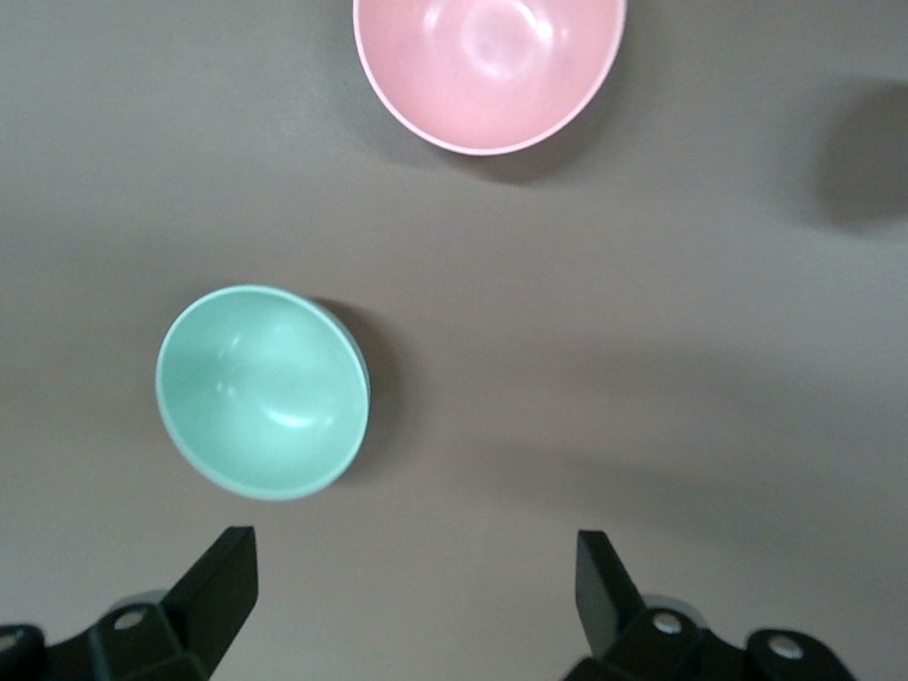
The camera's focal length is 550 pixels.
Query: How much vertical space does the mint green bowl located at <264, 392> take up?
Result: approx. 5.0 centimetres
